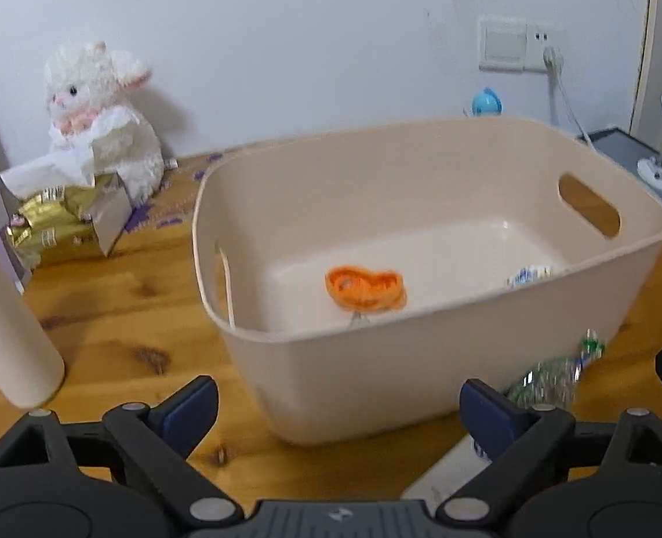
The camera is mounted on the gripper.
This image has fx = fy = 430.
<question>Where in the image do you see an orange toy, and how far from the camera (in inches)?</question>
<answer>366,289, 13.7 in</answer>
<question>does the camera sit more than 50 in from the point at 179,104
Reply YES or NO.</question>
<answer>NO</answer>
